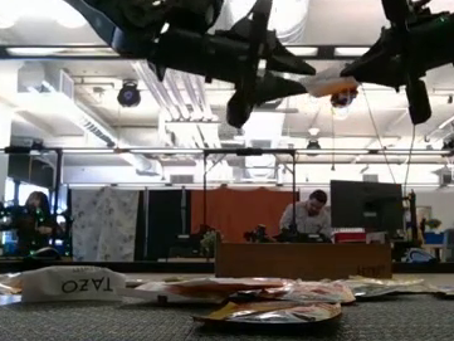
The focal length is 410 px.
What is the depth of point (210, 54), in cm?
53.5
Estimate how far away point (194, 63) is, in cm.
54.9
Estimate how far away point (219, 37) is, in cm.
54.9
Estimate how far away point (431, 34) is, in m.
0.49
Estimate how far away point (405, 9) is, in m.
0.47
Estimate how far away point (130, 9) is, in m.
0.50
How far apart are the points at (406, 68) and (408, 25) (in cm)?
5.4
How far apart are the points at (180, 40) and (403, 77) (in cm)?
29.7
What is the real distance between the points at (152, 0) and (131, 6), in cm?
3.0
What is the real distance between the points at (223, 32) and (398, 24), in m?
0.23
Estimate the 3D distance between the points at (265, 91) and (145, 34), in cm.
17.3
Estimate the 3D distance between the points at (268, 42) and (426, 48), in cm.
19.4
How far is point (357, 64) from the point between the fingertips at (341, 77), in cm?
3.1
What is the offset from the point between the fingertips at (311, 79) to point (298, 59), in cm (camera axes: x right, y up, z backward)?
-2.0, 2.1, 1.9
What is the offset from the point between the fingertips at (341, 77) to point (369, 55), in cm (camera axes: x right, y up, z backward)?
3.1, 2.0, 2.5
